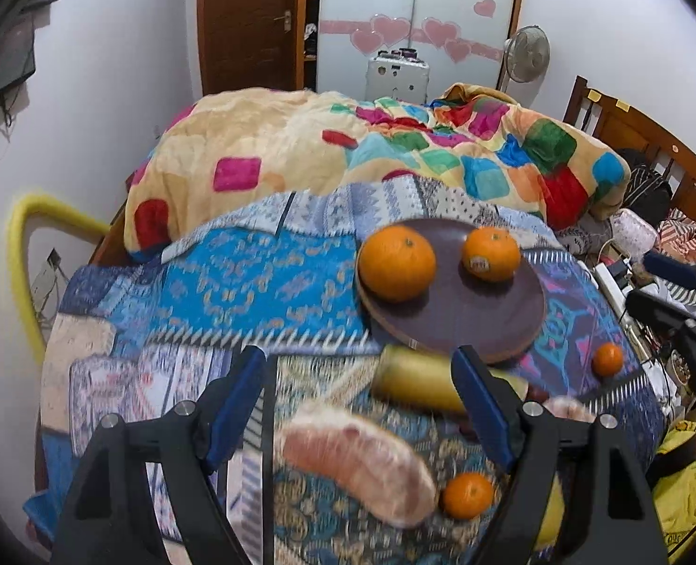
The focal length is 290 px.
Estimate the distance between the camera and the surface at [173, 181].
Approximately 491mm
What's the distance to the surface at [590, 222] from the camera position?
Approximately 573mm
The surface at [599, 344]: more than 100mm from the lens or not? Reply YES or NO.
YES
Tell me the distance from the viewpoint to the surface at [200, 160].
Approximately 498mm
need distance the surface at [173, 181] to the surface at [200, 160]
Approximately 71mm
